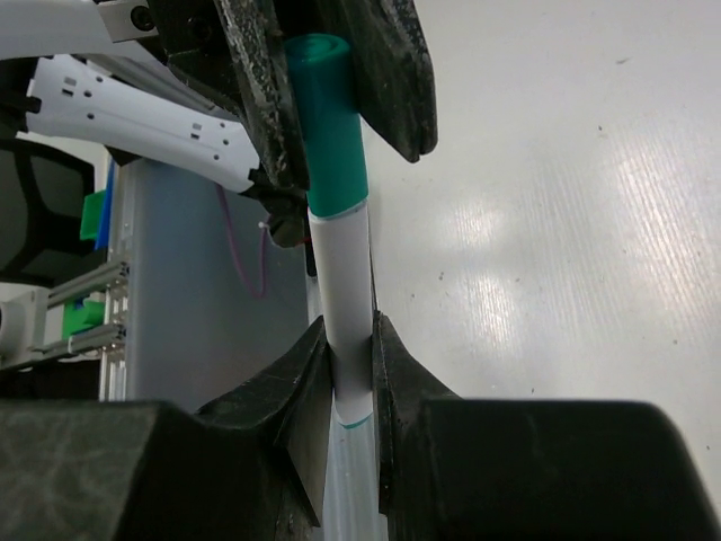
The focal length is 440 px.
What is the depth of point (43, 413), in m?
0.035
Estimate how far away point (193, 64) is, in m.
0.099
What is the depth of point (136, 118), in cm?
39.2
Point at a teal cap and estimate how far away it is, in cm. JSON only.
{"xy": [319, 56], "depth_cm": 7.4}
